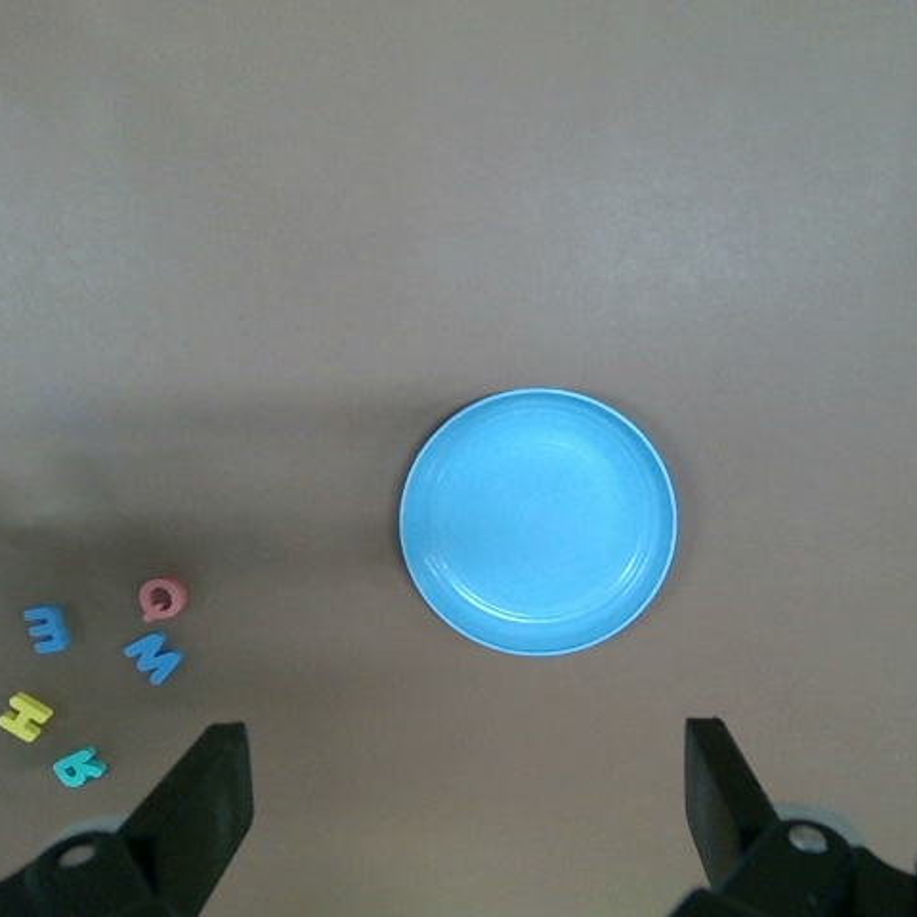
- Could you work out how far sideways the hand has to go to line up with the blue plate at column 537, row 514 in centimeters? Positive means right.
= 2.8
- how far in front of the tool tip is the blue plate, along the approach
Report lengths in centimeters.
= 38.2
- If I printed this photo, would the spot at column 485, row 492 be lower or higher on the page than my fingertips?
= higher
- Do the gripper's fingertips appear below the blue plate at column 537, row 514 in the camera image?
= yes
